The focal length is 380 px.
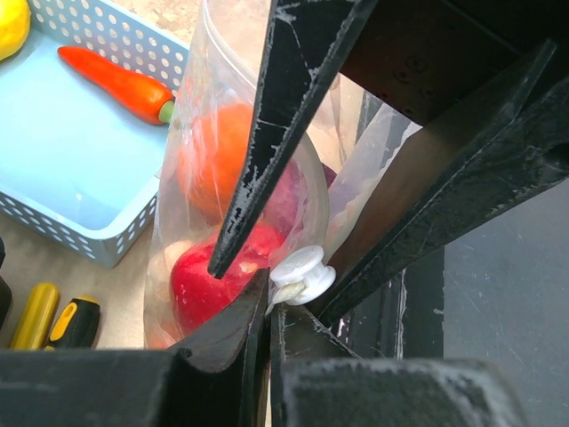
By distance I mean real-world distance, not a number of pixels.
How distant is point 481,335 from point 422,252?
373mm

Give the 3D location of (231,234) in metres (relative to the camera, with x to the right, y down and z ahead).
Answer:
(-0.014, 0.005, 0.101)

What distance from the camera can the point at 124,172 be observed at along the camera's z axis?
37.5cm

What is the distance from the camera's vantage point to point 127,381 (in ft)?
0.104

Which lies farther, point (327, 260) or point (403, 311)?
point (403, 311)

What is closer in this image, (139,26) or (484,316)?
(139,26)

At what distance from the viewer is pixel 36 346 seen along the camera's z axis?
0.894 feet

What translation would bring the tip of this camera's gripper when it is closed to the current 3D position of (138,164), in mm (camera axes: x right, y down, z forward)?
(-141, -74, 235)

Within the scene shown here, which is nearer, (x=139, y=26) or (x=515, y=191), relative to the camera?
(x=515, y=191)

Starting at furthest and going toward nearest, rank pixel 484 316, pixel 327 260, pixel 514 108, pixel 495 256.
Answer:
pixel 495 256 → pixel 484 316 → pixel 327 260 → pixel 514 108

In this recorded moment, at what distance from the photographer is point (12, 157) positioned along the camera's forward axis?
13.79 inches

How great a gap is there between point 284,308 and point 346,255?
23 millimetres

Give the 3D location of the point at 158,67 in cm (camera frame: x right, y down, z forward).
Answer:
(-12.9, -15.1, 39.7)

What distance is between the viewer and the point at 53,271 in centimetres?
31.6

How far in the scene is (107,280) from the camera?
1.065 ft

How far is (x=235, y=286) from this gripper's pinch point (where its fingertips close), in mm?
24

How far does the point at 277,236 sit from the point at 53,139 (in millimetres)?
318

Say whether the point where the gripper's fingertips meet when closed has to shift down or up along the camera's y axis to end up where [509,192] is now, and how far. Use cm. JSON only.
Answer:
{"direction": "up", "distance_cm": 2.9}

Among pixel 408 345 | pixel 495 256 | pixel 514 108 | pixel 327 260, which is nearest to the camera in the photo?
pixel 514 108

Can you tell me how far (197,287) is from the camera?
6.70 inches

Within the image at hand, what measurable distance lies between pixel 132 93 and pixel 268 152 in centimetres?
35.1

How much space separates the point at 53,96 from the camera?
0.393 metres

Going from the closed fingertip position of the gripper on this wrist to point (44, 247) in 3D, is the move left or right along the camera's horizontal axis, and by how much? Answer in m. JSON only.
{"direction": "left", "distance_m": 0.196}

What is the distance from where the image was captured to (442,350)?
0.375 m

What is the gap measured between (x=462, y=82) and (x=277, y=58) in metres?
0.047

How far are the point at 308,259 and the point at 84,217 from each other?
297mm

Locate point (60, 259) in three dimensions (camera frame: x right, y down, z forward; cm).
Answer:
(-18.6, 3.8, 32.1)
